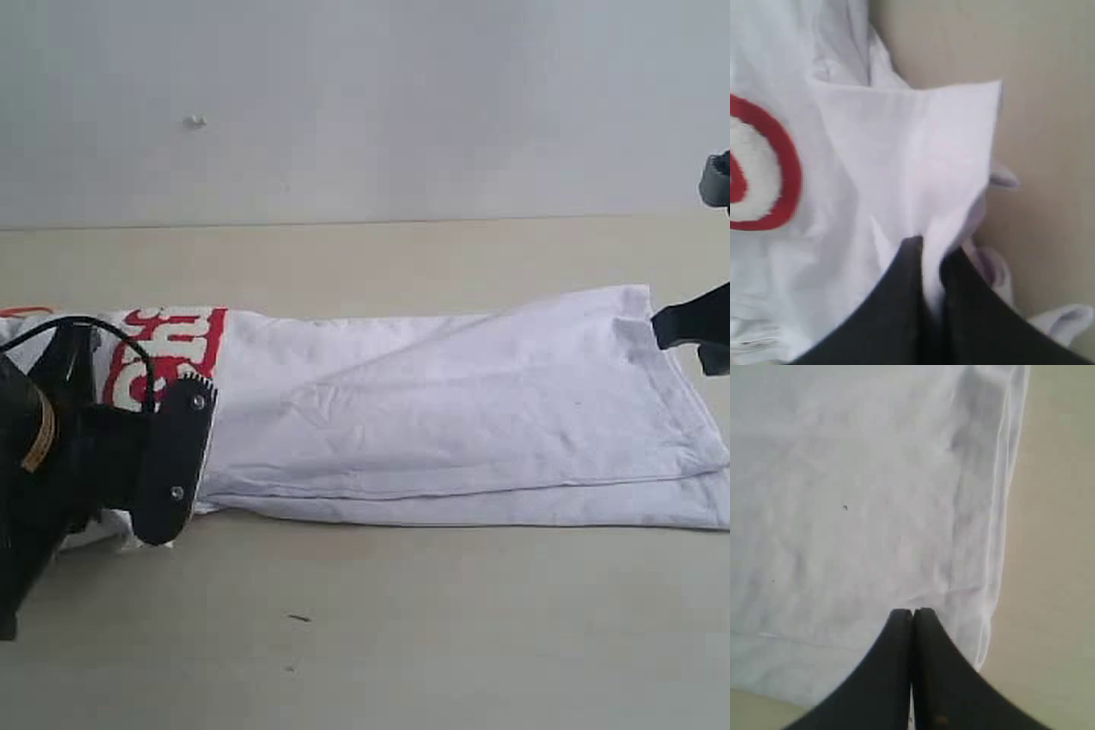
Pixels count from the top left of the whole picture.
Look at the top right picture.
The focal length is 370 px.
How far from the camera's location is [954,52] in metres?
0.156

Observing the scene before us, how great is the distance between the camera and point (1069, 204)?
164 millimetres

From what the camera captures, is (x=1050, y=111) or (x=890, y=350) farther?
(x=1050, y=111)

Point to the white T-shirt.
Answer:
[911,167]

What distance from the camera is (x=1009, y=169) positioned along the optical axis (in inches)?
6.69

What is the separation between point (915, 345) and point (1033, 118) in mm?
115

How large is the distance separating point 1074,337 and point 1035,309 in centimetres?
2.4

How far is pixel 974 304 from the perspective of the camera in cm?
7.9

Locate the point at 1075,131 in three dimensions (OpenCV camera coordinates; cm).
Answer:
(6.6, -2.1, 15.0)

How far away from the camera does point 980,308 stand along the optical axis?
77 millimetres

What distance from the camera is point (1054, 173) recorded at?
0.160 meters

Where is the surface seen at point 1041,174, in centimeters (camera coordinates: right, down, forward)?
(5.7, -0.4, 16.3)

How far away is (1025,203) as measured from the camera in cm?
17.3

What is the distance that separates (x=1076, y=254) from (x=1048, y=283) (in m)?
0.024

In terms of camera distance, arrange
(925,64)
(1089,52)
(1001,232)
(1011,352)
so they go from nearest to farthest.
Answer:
(1011,352), (1089,52), (925,64), (1001,232)

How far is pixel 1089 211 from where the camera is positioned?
0.532ft

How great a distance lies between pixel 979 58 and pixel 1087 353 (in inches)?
6.45

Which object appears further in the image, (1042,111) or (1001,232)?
(1001,232)
